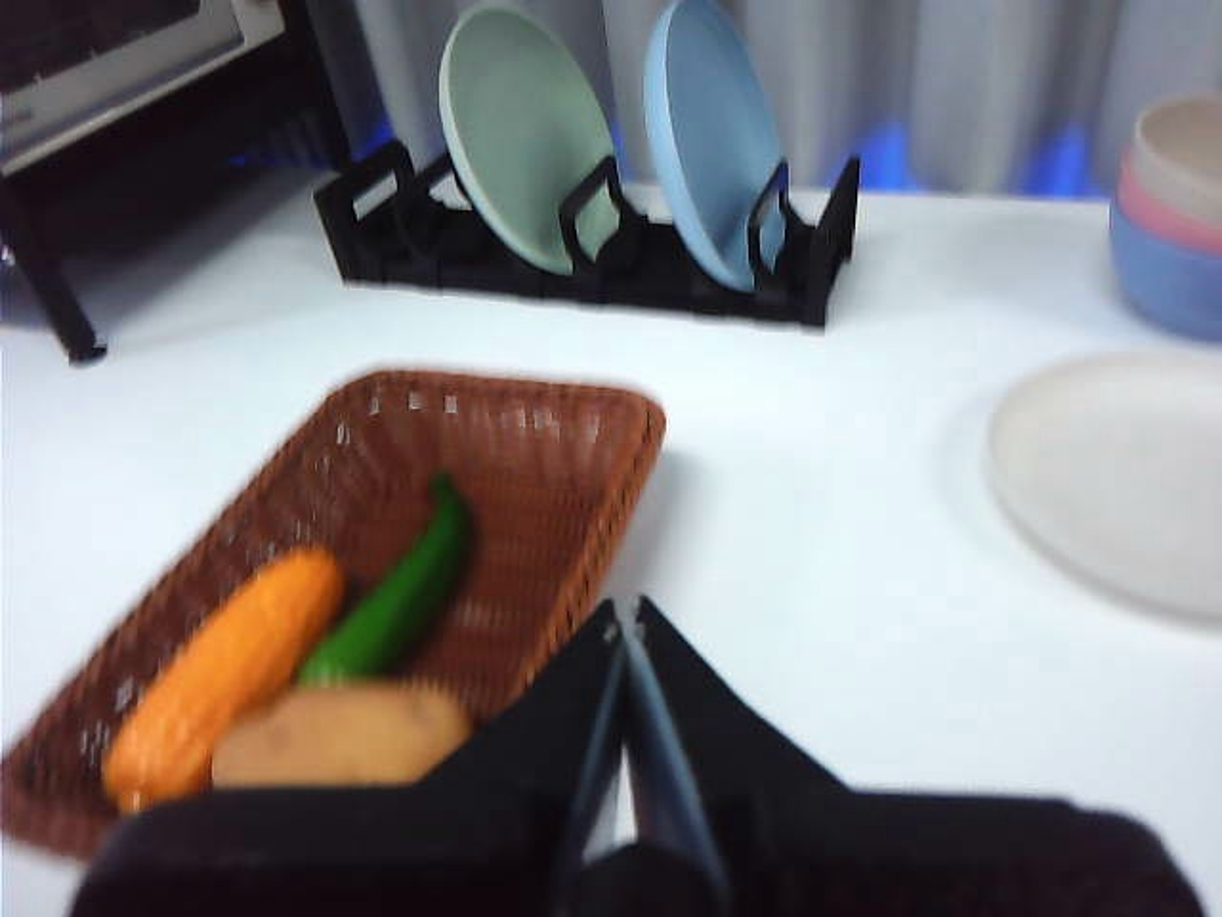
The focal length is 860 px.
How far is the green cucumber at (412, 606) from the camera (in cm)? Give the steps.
True size ≈ 3.2 cm
Edges: (378, 582), (434, 622)
Apparent size = sqrt((434 - 378)^2 + (622 - 582)^2) = 69 px
Distance from the camera = focal length * true size / apparent size = 860 * 3.2 / 69 = 39.9 cm
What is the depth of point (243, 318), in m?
0.686
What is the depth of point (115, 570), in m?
0.480
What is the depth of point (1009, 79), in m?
0.668
